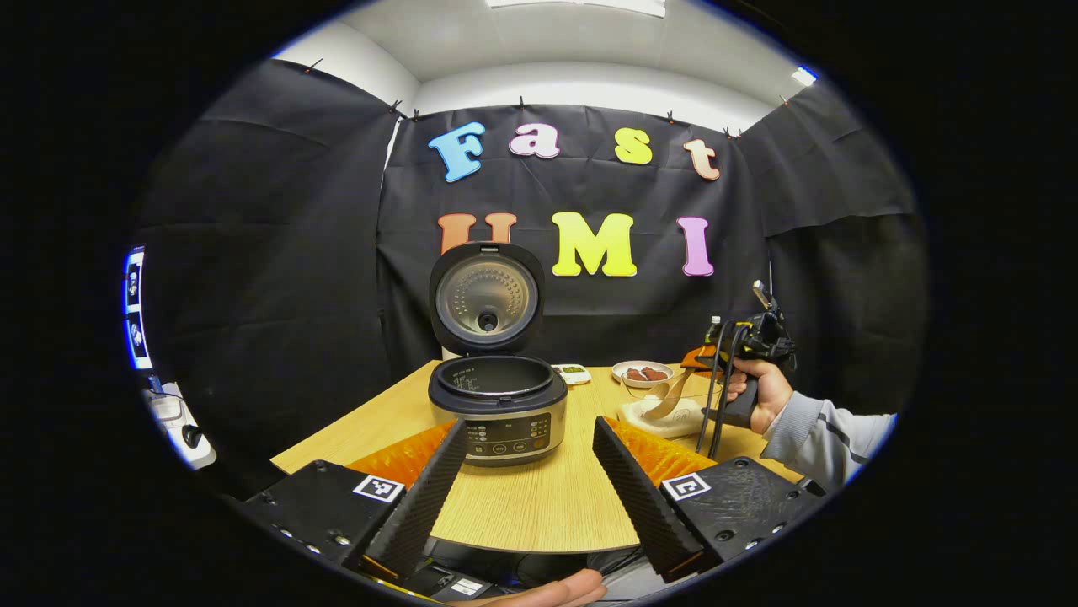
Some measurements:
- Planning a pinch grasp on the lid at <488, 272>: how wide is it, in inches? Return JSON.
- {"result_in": 8.4}
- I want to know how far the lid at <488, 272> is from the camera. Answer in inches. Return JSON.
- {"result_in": 19.0}
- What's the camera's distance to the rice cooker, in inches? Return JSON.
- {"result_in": 20.5}
